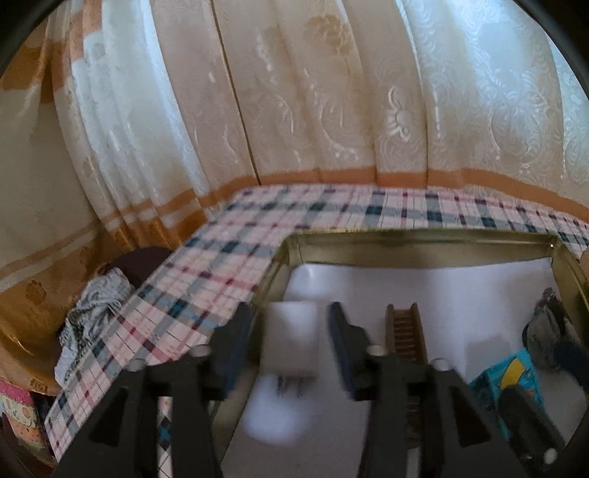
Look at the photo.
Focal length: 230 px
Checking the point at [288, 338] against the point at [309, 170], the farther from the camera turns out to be the point at [309, 170].
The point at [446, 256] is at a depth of 0.163 m.
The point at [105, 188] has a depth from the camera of 0.630 m.
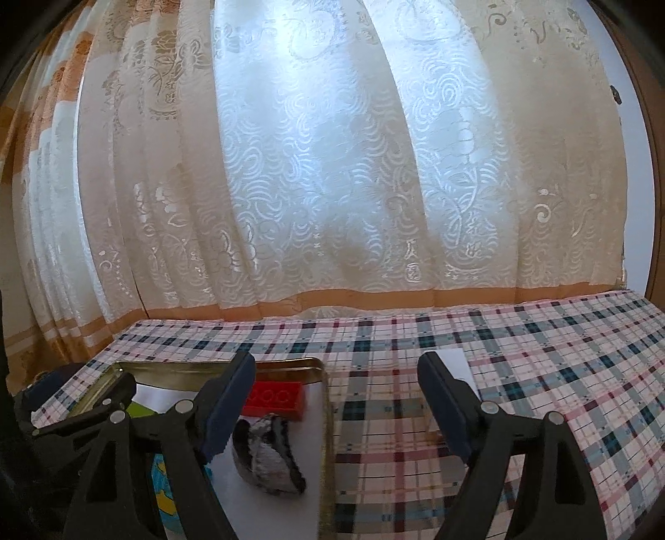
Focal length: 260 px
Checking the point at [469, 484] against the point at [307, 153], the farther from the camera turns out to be the point at [307, 153].
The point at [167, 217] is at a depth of 0.375 m.
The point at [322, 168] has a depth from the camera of 0.343 m.
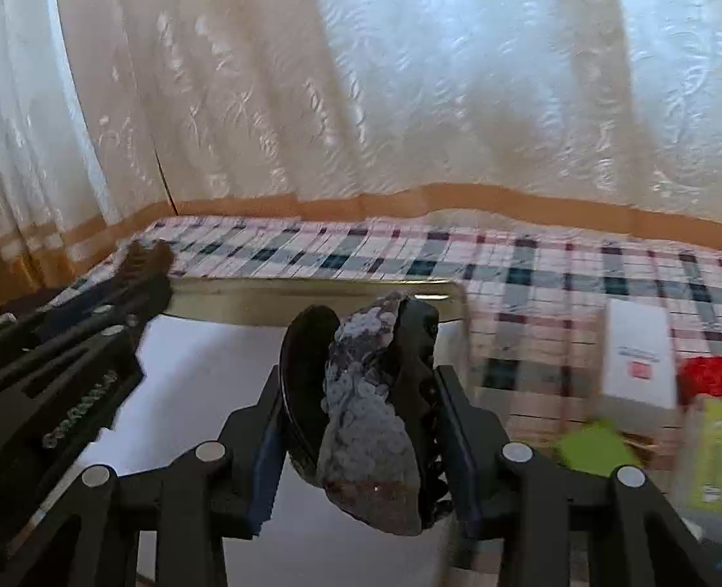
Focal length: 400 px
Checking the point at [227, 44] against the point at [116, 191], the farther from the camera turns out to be the point at [116, 191].
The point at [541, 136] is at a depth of 0.310 m.
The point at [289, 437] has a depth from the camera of 0.097 m.
